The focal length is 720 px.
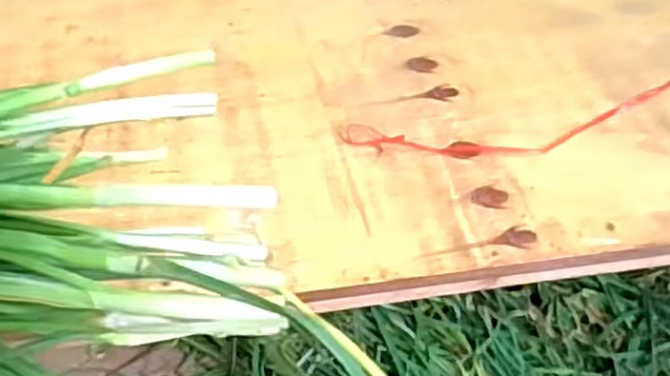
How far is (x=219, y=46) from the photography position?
2.110 feet

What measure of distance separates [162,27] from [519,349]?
71.7cm

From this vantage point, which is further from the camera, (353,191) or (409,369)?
(409,369)

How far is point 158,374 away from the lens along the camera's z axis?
109.5 centimetres

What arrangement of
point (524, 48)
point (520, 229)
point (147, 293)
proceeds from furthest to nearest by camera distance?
point (524, 48) → point (520, 229) → point (147, 293)

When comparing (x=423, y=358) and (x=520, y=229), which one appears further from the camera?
(x=423, y=358)

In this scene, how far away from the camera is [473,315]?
3.599 ft

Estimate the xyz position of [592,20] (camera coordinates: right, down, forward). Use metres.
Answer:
(0.249, -0.162, 0.708)

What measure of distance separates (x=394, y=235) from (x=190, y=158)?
164mm

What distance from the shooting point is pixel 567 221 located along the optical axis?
1.692ft

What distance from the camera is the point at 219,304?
227 millimetres

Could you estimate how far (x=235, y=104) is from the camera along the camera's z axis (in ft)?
1.929

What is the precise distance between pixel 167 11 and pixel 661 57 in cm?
45.7

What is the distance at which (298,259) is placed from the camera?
1.561 ft

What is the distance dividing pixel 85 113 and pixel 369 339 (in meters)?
0.793

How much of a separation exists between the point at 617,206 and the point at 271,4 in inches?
14.46

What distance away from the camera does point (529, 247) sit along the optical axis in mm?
495

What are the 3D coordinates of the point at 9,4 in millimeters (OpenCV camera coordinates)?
(-303, -171, 666)

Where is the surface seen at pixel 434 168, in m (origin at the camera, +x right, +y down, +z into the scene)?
(0.074, -0.015, 0.544)

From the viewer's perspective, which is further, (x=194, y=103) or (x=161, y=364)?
(x=161, y=364)

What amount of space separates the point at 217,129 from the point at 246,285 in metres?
0.347

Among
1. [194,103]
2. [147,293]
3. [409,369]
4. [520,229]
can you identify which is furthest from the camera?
[409,369]

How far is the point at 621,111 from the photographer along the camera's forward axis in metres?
0.601
